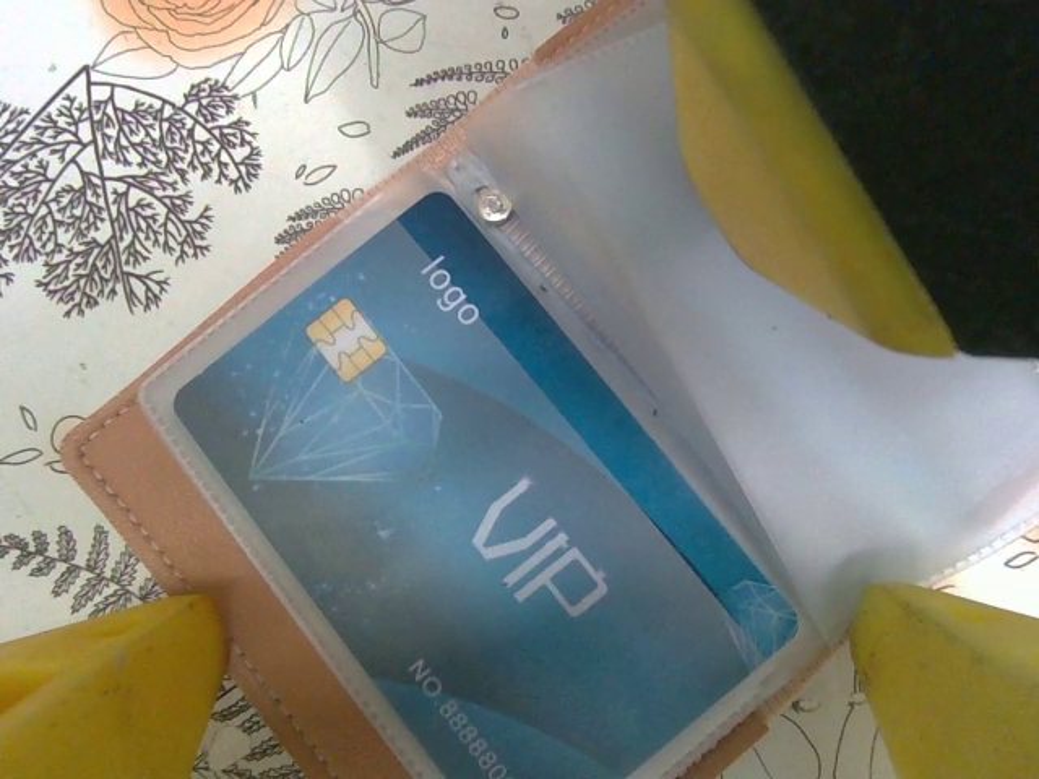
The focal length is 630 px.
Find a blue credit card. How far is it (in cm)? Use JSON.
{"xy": [539, 593], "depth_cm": 9.2}
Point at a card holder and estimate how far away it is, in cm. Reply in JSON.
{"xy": [841, 453], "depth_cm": 9.7}
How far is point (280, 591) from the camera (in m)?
0.095
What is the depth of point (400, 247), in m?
0.097
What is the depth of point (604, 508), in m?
0.092
